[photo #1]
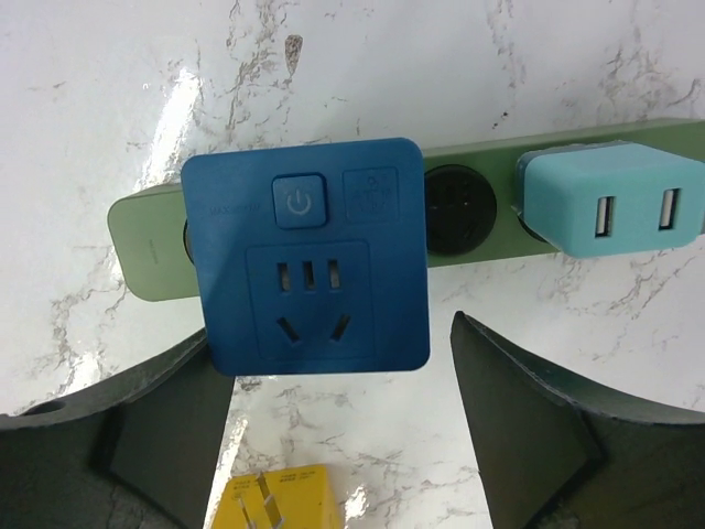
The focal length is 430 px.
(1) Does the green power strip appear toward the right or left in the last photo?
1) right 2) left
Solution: 2
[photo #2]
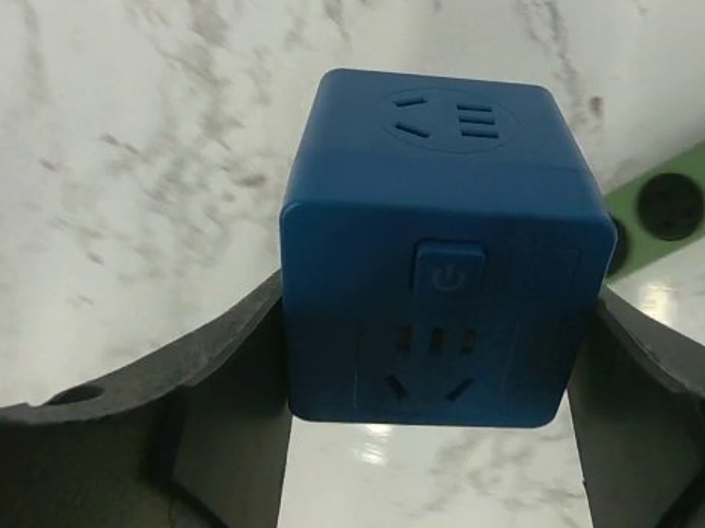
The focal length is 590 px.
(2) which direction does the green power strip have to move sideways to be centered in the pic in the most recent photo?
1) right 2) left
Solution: 2
